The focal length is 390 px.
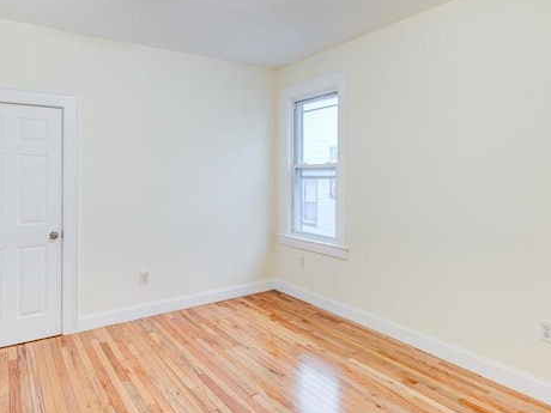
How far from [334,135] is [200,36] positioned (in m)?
1.58

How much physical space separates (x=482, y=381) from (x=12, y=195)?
12.2 feet

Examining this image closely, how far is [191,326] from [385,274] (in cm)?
180

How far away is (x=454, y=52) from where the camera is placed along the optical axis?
2807 mm

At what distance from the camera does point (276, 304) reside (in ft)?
13.4

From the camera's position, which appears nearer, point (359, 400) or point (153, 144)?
point (359, 400)

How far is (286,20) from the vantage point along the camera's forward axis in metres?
3.12

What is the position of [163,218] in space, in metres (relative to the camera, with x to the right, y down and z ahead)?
(-1.12, 0.12, 3.80)

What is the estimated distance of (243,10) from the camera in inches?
114

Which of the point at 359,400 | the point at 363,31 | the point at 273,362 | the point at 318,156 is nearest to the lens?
the point at 359,400

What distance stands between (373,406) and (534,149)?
183 centimetres

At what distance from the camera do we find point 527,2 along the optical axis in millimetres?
2418

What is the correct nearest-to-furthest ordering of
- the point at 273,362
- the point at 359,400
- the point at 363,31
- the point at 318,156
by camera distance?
the point at 359,400
the point at 273,362
the point at 363,31
the point at 318,156

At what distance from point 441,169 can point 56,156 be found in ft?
10.1

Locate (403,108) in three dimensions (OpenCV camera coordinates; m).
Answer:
(1.03, -0.79, 3.17)

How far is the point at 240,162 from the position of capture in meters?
4.34

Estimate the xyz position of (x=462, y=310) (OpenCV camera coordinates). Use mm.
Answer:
(1343, 750, 2773)

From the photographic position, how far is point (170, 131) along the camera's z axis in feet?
12.5

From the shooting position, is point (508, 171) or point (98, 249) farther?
point (98, 249)

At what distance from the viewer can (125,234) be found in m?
3.57

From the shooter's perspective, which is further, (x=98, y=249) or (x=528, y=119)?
(x=98, y=249)

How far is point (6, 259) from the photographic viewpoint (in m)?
3.01

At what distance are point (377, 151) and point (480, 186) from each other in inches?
37.0
